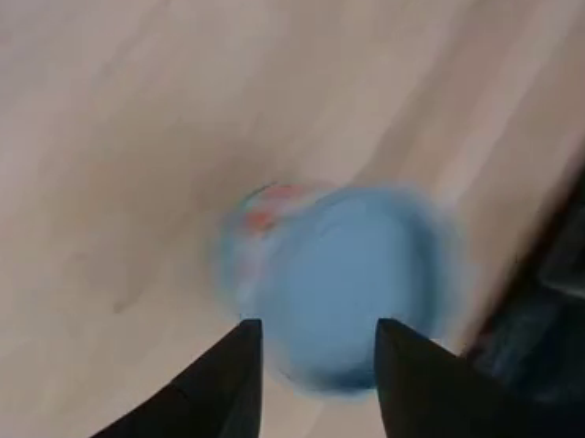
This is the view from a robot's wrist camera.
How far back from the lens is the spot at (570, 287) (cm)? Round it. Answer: Approx. 23 cm
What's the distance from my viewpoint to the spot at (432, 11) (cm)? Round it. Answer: Approx. 22 cm
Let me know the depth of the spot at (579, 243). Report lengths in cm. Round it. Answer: Approx. 23 cm
